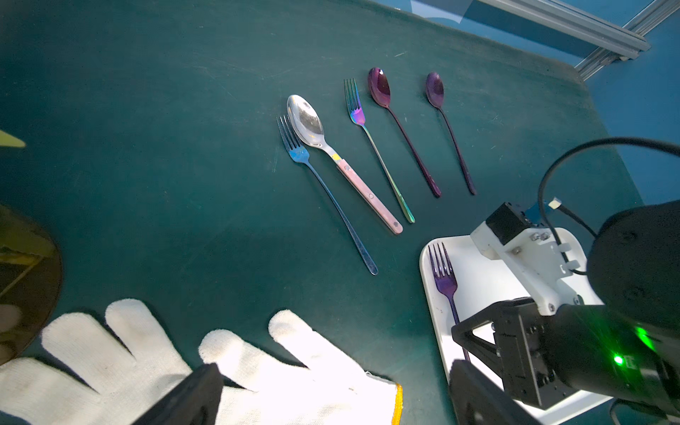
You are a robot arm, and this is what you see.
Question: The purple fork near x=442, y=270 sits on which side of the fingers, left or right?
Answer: Right.

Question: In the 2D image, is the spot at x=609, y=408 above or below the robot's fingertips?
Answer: Below.

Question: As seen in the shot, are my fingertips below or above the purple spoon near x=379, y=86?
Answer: Below.

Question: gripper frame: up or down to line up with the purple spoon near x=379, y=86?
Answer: Up.

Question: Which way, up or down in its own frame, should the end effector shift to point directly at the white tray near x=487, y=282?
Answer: Down.

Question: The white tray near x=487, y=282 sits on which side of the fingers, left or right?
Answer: Right.

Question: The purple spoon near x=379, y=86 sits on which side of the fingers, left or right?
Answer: Right.

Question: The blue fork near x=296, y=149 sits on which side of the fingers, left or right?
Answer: Left.

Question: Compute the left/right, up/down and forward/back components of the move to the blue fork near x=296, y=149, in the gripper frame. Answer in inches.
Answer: Left by 1.9 inches, then up by 1.3 inches, then forward by 9.5 inches.

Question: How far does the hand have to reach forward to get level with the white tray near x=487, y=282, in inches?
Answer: 7.4 inches.

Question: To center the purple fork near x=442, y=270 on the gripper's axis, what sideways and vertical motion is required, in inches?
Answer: Right by 5.3 inches, then down by 3.7 inches.

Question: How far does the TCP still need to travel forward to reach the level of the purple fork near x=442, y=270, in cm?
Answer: 18.1 centimeters.

